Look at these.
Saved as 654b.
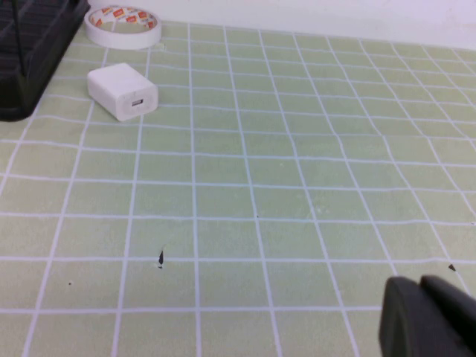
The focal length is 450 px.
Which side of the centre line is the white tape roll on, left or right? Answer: left
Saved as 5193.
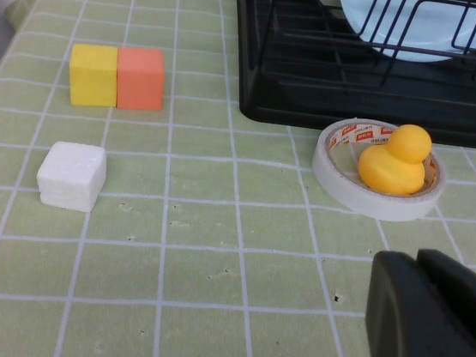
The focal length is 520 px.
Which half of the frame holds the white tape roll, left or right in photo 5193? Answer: right
